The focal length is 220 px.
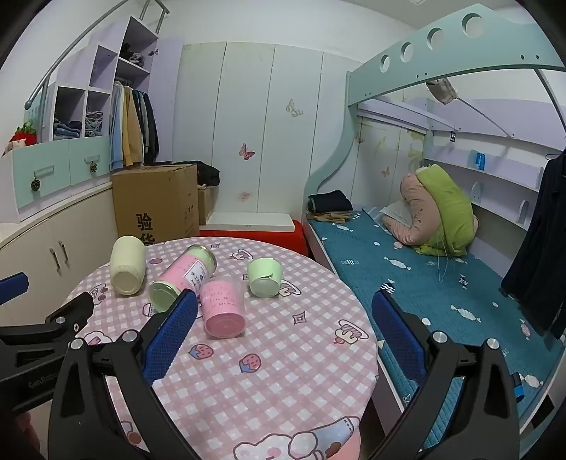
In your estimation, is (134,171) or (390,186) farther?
(390,186)

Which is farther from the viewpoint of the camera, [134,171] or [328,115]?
[328,115]

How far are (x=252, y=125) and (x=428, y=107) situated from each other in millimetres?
1710

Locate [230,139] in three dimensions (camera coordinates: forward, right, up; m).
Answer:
(1.567, -0.405, 0.710)

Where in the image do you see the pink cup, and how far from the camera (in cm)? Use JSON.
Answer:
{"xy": [223, 306], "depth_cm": 26.0}

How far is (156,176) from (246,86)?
103.7 cm

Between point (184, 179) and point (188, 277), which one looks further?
point (184, 179)

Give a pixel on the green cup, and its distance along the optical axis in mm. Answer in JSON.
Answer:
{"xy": [264, 276], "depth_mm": 341}

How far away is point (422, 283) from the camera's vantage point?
892 mm

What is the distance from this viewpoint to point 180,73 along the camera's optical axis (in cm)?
128.6

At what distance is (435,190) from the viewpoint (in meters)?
1.175

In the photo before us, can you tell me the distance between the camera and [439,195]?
114.9 cm

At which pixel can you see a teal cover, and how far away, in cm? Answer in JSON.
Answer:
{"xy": [425, 283], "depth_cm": 89.4}

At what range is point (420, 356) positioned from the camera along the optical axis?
58mm

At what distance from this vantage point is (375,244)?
129.5 centimetres

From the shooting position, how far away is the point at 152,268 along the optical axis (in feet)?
1.328

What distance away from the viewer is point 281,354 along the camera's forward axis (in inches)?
10.02

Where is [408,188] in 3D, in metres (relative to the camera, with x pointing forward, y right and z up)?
(1.358, 0.898, 0.303)

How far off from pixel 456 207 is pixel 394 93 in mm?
1171

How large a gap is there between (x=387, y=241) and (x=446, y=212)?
45.5cm
